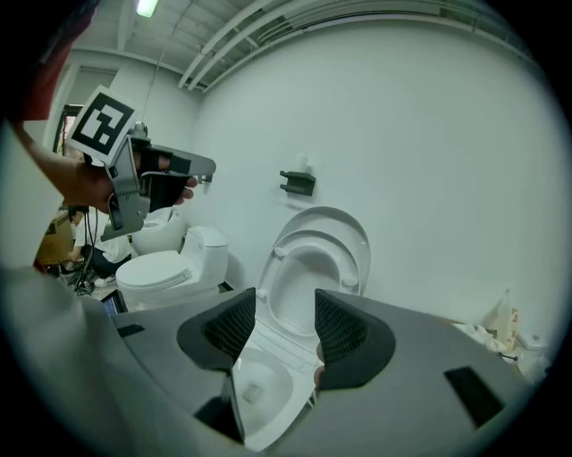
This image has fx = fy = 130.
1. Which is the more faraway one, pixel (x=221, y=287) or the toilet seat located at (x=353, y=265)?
pixel (x=221, y=287)
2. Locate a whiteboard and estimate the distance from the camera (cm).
no whiteboard in this image
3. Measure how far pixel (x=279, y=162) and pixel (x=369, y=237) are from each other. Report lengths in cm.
63.7
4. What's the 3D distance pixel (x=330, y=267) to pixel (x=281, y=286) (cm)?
21.0
